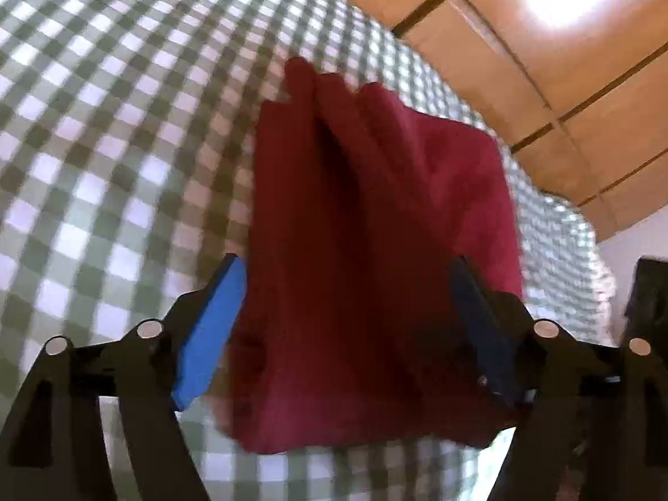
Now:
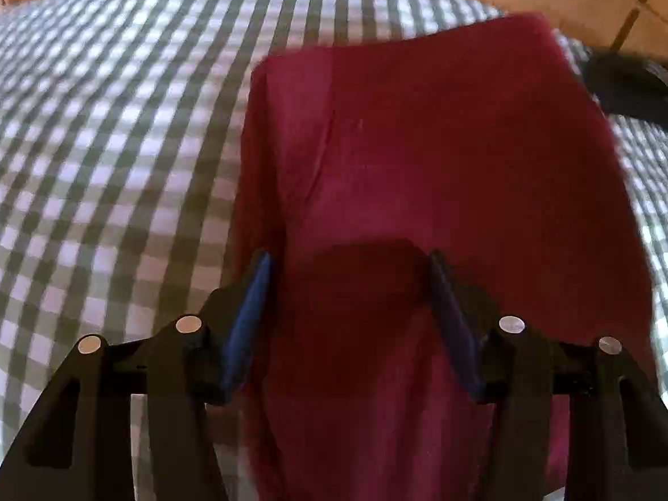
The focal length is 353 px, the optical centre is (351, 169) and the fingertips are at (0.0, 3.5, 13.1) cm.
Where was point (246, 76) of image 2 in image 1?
[243, 55]
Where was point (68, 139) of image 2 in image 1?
[62, 37]
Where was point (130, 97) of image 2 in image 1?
[132, 21]
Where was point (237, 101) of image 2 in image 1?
[231, 77]
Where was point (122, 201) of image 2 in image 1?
[113, 133]
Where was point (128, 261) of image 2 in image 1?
[116, 199]
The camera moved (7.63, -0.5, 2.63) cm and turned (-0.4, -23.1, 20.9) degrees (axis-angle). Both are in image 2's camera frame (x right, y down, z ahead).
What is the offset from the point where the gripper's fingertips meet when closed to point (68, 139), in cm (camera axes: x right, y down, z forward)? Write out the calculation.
Same point in image 1: (62, 37)
Lens distortion: significant, but it mostly cancels in the depth
Without the rotation = (62, 37) rotated by (0.4, 23.1, -20.9) degrees = (225, 128)
Parallax in x = 225 - 68 = 157 px
Pixels from centre = 225 - 351 = -126 px
Depth = (focal length * move right - pixels from centre * move ahead) / parallax = (353 * 7.63 - (-126) * 2.63) / 157 = (2693.39 - (-331.38)) / 157 = 3024.77 / 157 = 19.3 cm
Right of the camera ≈ -20.4 cm
Down from the camera ≈ -2.2 cm
Offset = (right, down, depth) - fingertips = (-20.4, -2.2, 19.3) - (0.0, 3.5, 13.1) = (-20.4, -5.7, 6.2) cm
If I closed now, would that point be between the fingertips? no
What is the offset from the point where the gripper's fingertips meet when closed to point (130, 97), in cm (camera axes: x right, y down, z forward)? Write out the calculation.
Same point in image 1: (132, 21)
Lens distortion: significant, but it mostly cancels in the depth
Without the rotation = (132, 21) rotated by (0.4, 23.1, -20.9) degrees = (263, 93)
Parallax in x = 263 - 130 = 133 px
Pixels from centre = 263 - 351 = -88 px
Depth = (focal length * move right - pixels from centre * move ahead) / parallax = (353 * 7.63 - (-88) * 2.63) / 133 = (2693.39 - (-231.44)) / 133 = 2924.83 / 133 = 22.0 cm
Right of the camera ≈ -16.4 cm
Down from the camera ≈ -5.4 cm
Offset = (right, down, depth) - fingertips = (-16.4, -5.4, 22.0) - (0.0, 3.5, 13.1) = (-16.4, -8.9, 8.9) cm
If I closed now, would that point be between the fingertips? no
